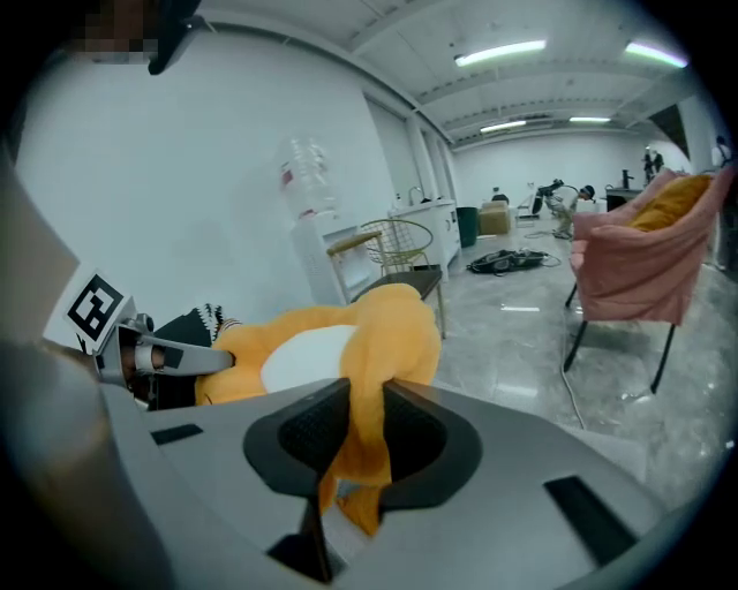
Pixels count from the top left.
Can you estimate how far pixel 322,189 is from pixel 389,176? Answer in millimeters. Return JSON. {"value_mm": 1265}
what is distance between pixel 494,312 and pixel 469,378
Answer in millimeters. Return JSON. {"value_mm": 584}
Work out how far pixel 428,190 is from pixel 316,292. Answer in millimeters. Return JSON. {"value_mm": 3066}
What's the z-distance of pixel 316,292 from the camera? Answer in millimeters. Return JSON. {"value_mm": 1078}
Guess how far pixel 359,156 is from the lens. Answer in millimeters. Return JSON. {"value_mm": 1382}
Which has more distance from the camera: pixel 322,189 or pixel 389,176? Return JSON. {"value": "pixel 389,176"}
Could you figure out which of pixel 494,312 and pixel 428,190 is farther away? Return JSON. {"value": "pixel 428,190"}
